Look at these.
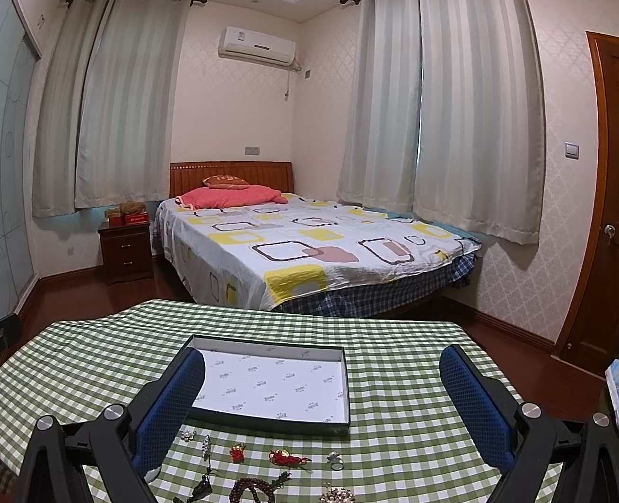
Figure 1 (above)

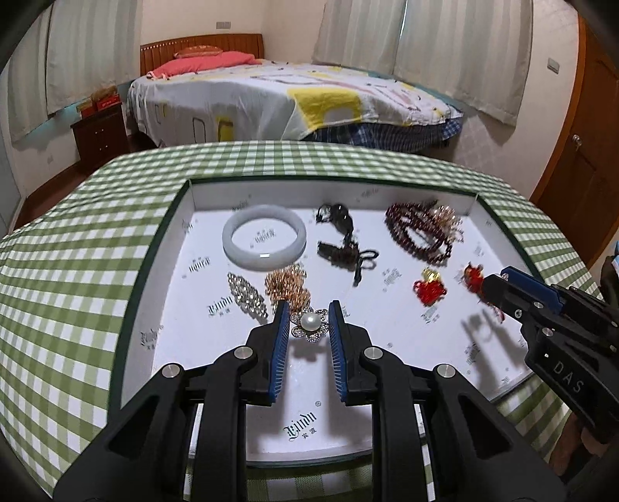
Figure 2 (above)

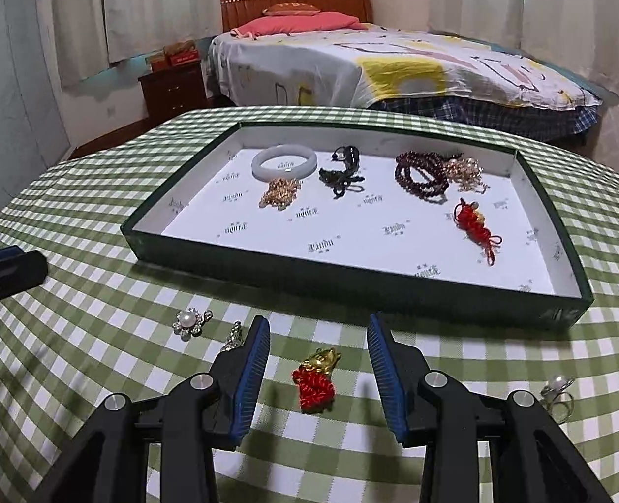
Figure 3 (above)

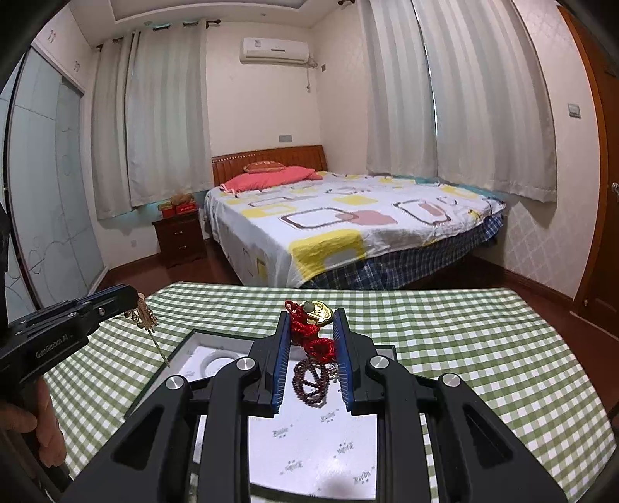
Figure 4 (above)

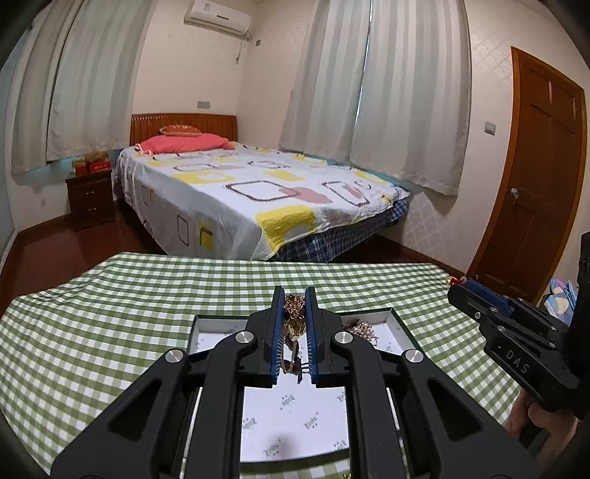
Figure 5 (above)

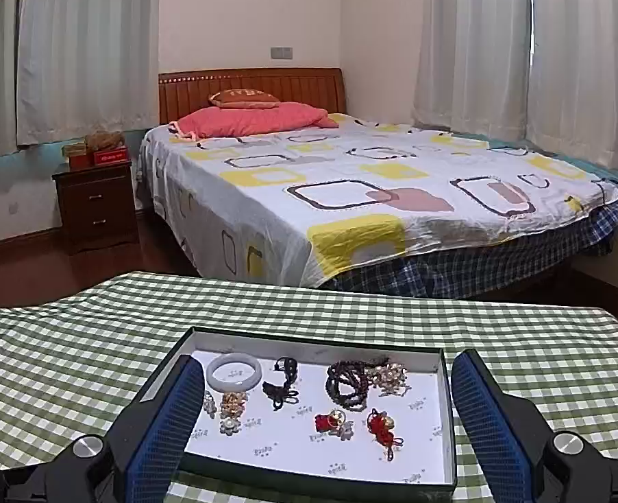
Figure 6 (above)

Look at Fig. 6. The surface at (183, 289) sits 2.5 feet from the camera.
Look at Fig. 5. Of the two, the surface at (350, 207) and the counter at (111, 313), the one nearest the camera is the counter at (111, 313).
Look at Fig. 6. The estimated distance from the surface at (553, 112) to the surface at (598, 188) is 1.5 feet.
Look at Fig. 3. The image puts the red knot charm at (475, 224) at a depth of 0.7 feet.
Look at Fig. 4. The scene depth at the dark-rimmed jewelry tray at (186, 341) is 1.1 feet.
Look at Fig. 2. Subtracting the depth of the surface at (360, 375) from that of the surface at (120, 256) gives 0.3 feet.
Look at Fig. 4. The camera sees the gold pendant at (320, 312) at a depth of 0.4 feet.
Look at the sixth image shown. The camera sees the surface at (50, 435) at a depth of 1.2 feet.
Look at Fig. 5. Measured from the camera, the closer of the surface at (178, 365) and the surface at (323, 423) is the surface at (178, 365).
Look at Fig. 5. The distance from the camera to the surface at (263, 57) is 6.9 feet.
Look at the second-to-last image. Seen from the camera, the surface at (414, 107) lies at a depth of 4.2 feet.
